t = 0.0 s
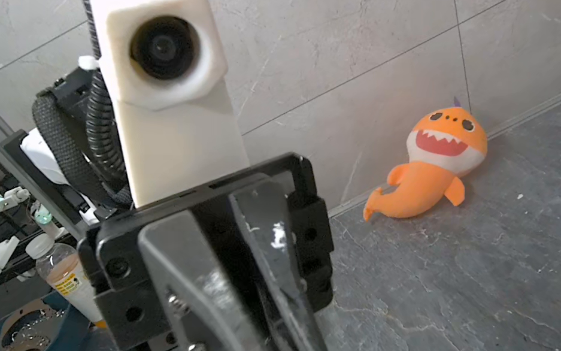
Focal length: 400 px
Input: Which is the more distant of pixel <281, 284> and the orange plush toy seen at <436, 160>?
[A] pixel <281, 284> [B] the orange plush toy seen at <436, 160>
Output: [B] the orange plush toy seen at <436, 160>
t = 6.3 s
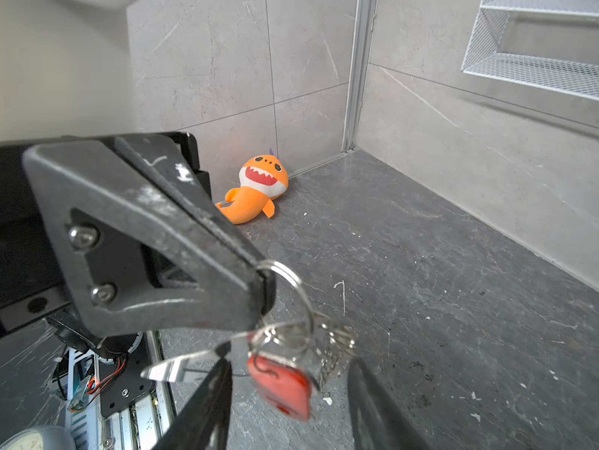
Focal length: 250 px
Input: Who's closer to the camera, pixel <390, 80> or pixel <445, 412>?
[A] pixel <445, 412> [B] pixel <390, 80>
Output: [A] pixel <445, 412>
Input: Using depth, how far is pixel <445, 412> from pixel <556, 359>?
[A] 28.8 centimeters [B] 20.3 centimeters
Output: [B] 20.3 centimeters
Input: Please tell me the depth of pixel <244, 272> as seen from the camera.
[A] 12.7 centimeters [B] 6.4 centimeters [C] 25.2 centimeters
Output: [B] 6.4 centimeters
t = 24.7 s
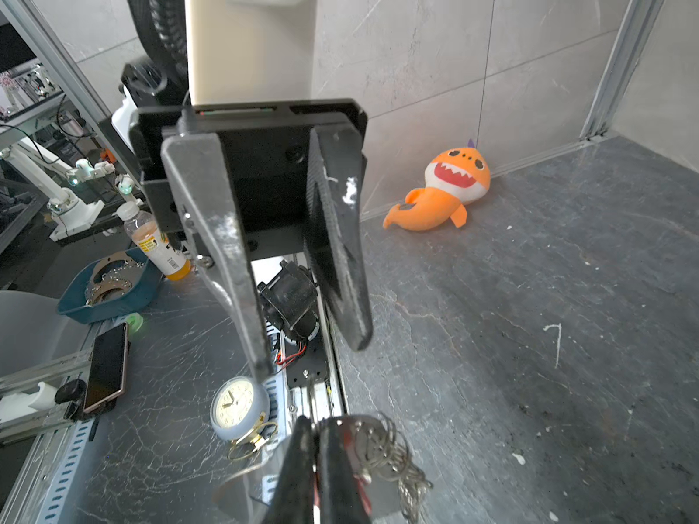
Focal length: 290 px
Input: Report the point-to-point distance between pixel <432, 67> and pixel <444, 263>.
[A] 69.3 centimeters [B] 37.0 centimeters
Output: [B] 37.0 centimeters
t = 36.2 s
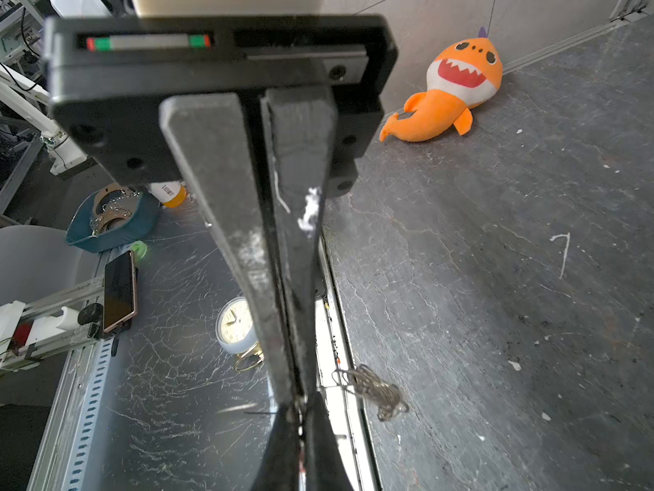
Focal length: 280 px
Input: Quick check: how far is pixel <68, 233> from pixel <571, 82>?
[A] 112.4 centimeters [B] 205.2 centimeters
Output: [A] 112.4 centimeters
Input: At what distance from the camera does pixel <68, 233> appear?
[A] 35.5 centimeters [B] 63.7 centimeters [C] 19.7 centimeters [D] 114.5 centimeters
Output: [B] 63.7 centimeters
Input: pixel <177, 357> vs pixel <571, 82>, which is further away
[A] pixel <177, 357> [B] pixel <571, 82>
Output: [B] pixel <571, 82>
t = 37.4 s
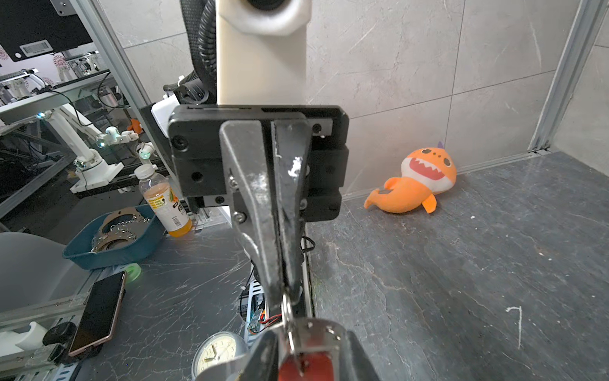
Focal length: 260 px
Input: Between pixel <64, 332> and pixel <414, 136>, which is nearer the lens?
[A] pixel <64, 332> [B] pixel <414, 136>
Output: [A] pixel <64, 332>
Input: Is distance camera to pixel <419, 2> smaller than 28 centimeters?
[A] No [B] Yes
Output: [A] No
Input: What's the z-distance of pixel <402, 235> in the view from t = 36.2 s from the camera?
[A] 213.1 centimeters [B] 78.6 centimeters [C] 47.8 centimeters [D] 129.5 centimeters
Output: [C] 47.8 centimeters
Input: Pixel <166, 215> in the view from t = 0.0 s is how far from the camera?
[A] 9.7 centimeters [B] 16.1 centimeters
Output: [B] 16.1 centimeters
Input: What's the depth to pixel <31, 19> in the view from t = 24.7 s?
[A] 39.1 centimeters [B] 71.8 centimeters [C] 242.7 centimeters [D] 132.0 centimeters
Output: [A] 39.1 centimeters
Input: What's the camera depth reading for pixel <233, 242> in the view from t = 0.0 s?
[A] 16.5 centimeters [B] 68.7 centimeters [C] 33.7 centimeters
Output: [A] 16.5 centimeters
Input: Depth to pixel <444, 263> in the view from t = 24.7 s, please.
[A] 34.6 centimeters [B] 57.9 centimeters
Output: [B] 57.9 centimeters
